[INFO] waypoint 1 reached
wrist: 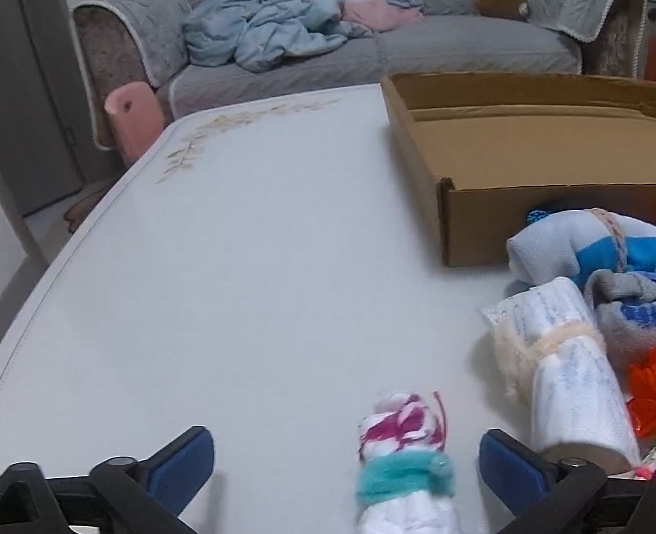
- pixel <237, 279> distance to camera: 259 millimeters
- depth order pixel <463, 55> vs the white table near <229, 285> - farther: pixel <463, 55>
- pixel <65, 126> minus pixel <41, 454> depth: 1530 millimeters
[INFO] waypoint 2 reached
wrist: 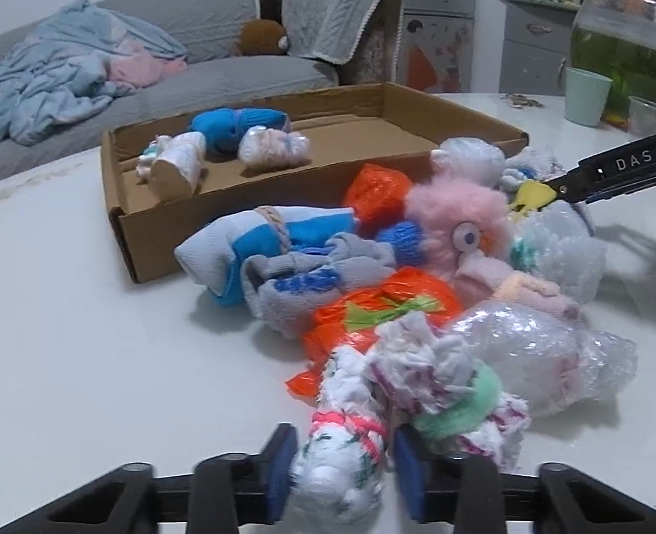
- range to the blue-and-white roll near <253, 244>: 216 millimeters
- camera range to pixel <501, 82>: 1611 millimeters
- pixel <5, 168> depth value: 958 millimeters
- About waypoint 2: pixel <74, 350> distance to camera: 212 millimeters
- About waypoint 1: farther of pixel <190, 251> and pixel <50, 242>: pixel <50, 242>
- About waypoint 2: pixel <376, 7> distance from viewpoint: 1213 millimeters
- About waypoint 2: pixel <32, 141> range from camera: 984 millimeters
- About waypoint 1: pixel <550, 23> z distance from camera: 1157 millimeters
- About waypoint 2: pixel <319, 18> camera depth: 1273 millimeters
